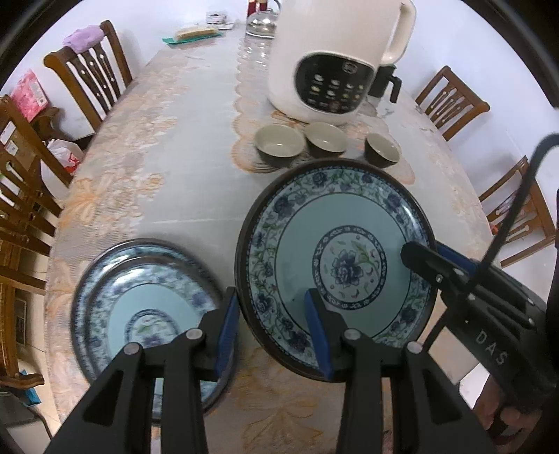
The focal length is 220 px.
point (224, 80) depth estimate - 34 cm.
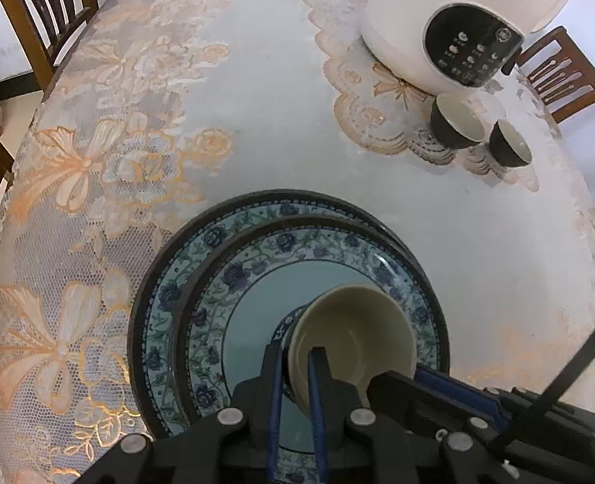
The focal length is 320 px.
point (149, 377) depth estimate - 13 cm.
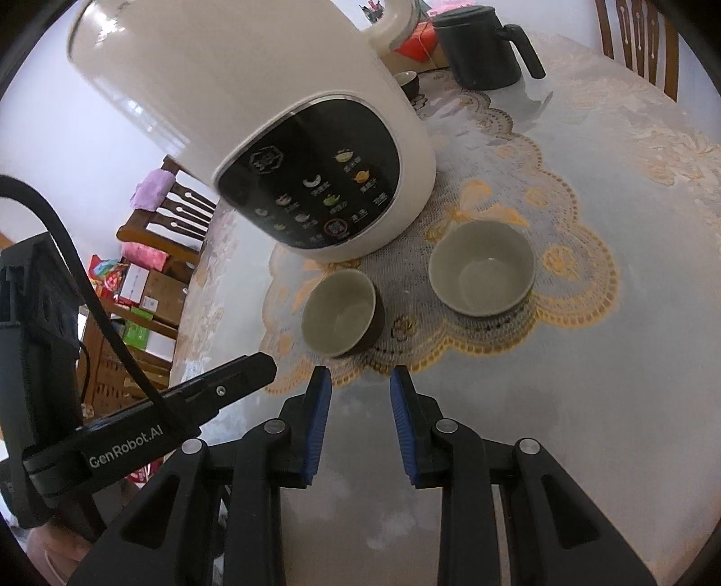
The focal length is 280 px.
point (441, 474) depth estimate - 6 cm.
